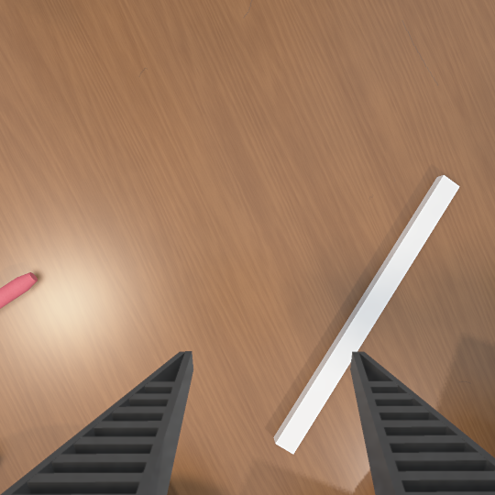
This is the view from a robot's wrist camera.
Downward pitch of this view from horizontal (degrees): 86
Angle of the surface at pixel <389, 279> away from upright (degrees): 90
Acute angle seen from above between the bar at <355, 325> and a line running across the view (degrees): 57
